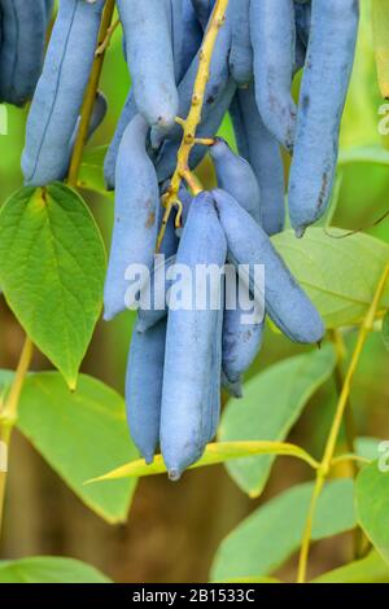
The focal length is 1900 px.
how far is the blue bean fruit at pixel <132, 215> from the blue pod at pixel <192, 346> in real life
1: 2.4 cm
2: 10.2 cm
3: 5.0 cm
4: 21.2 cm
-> 3: 5.0 cm
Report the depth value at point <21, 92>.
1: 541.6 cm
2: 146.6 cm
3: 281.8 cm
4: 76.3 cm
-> 4: 76.3 cm
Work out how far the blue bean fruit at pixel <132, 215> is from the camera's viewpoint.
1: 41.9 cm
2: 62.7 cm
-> 2: 62.7 cm
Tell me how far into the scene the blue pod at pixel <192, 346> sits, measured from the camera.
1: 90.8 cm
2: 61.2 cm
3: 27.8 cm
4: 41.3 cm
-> 2: 61.2 cm
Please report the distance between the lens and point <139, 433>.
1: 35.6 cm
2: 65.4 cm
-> 2: 65.4 cm
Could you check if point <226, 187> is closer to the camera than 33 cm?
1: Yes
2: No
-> 2: No
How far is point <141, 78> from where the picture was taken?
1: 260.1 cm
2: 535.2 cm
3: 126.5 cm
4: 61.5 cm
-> 4: 61.5 cm
